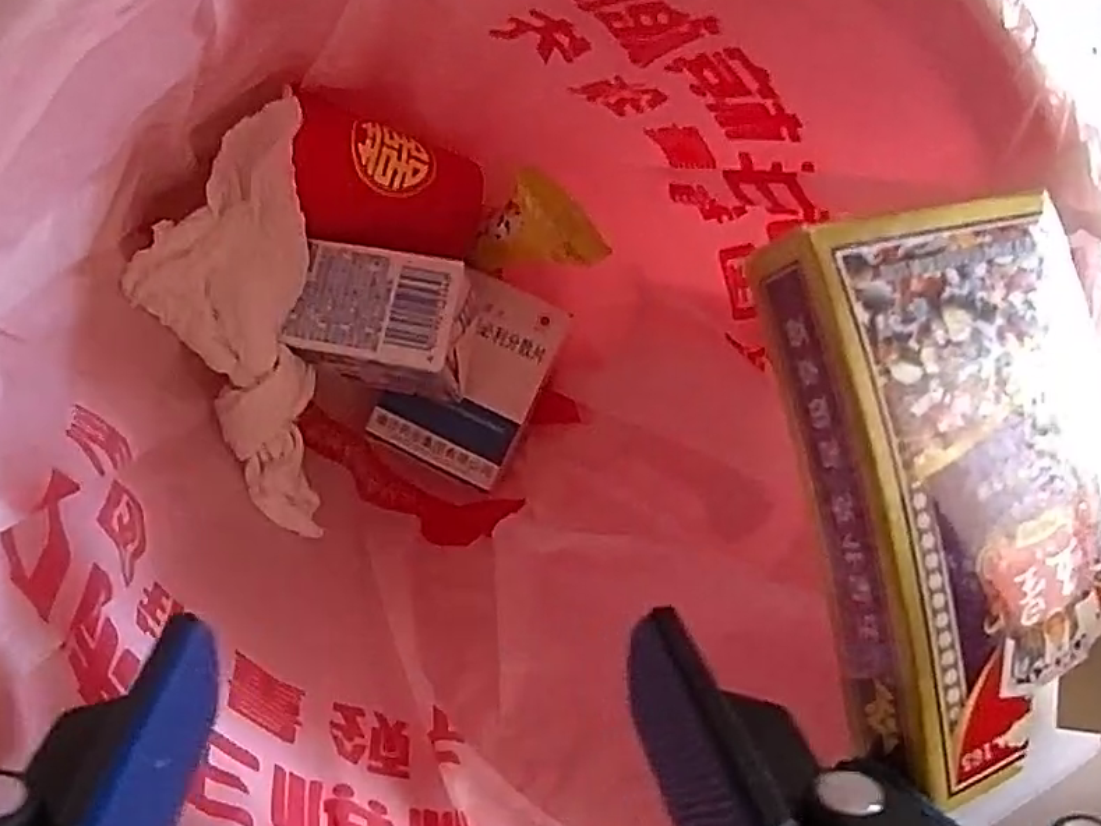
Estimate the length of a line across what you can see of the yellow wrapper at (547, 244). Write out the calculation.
True size ≈ 3.9 cm
Edge pixels: (496, 211), (580, 266)
Size in the image = √((580 - 496)² + (266 - 211)²) = 100 px
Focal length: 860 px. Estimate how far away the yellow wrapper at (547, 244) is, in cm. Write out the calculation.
Distance from the camera = focal length × true size / size in the image = 860 × 3.9 / 100 = 33.5 cm
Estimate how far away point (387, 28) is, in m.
0.220
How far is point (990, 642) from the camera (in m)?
0.102
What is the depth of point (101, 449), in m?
0.198
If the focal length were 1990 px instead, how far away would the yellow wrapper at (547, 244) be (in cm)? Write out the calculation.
Distance from the camera = focal length × true size / size in the image = 1990 × 3.9 / 100 = 77.6 cm
